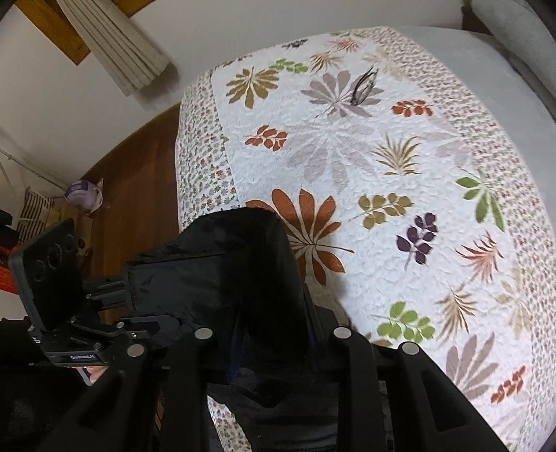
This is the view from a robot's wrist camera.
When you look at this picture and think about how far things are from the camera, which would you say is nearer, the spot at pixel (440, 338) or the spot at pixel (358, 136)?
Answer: The spot at pixel (440, 338) is closer to the camera.
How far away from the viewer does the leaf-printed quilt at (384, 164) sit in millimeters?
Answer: Depth: 355 millimetres.
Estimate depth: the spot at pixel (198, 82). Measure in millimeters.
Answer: Roughly 535 millimetres.
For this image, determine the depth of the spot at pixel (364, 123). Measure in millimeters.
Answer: Maybe 384 millimetres.
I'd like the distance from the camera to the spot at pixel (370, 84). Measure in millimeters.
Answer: About 408 millimetres.
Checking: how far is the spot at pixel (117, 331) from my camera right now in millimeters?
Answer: Around 130 millimetres.
